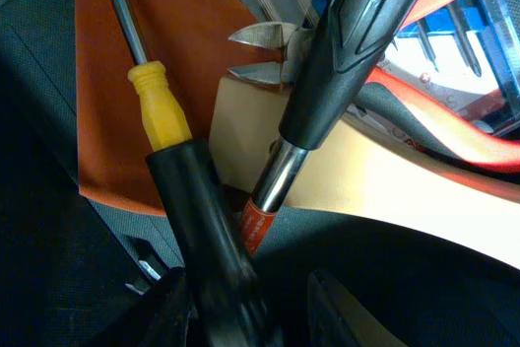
Input: Once the photo is flipped left to right, which side of the frame holds the blue bit case near (499, 67), right or left? Answer in JSON.
Output: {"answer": "left"}
Input: As a shutter curtain closes across the frame starting from the right, which is hidden last, the tan handle near (407, 195) or the yellow-collared screwdriver near (192, 200)? Answer in JSON.
Output: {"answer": "the yellow-collared screwdriver"}
Input: Were the yellow-collared screwdriver near (192, 200) and the tan handle near (407, 195) swapped, would the camera then see the yellow-collared screwdriver near (192, 200) to the right or left of the tan handle near (407, 195)? Answer in JSON.
Output: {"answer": "right"}
Input: In normalised coordinates running from -1 at the left edge to +1 at the right edge, is the blue bit case near (499, 67)'s horizontal coordinate negative or positive? Answer in JSON.
Output: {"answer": "positive"}
